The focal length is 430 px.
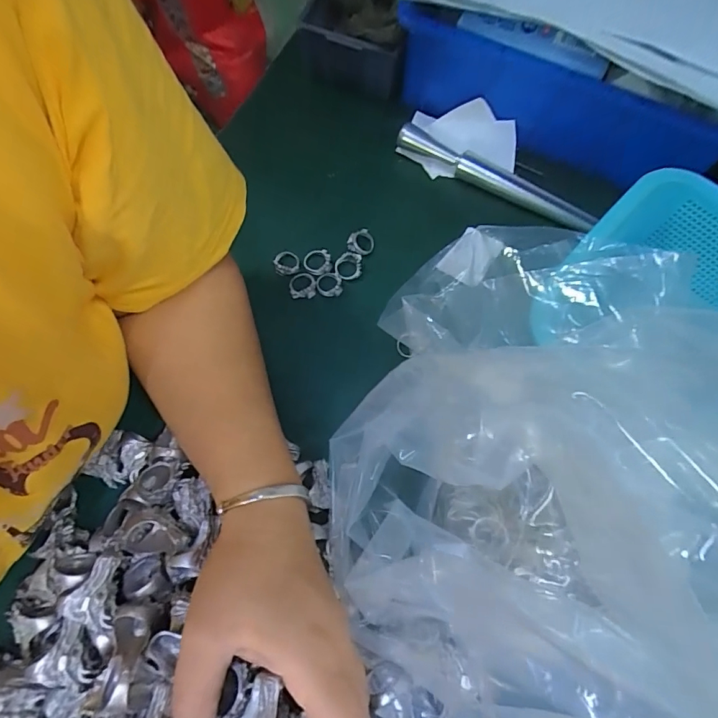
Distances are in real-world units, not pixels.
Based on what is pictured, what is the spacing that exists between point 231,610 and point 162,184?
205 millimetres

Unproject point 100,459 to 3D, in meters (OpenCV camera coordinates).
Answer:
(-0.177, 0.069, 0.298)

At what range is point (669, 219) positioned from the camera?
0.315m

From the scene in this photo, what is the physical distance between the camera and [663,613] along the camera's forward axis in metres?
0.222

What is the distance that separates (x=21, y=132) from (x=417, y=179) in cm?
35.3

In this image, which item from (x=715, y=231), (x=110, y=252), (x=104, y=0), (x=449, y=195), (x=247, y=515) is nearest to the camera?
(x=104, y=0)

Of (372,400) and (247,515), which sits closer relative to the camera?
(247,515)

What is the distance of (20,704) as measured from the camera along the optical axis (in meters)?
0.232

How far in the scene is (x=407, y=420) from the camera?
261 millimetres

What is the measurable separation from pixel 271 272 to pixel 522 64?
0.270 metres

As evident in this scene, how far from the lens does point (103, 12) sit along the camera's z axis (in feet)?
0.541

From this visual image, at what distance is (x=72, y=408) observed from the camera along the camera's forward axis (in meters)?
0.219

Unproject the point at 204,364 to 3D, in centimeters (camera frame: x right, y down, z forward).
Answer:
(-9.4, 0.4, 26.3)

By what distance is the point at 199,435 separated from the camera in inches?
10.13

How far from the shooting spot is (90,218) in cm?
18.2

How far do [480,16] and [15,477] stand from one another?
43.9 cm

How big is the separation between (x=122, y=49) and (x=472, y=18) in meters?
0.290

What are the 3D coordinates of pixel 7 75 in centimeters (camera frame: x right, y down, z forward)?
(-10.6, -8.5, 13.1)

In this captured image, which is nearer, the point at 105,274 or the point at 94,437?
the point at 105,274

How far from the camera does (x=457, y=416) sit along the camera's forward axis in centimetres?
25.5

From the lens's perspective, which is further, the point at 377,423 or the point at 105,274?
the point at 377,423

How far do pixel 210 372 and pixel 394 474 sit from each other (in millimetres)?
129

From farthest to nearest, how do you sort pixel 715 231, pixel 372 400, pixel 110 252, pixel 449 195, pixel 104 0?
pixel 449 195
pixel 715 231
pixel 372 400
pixel 110 252
pixel 104 0
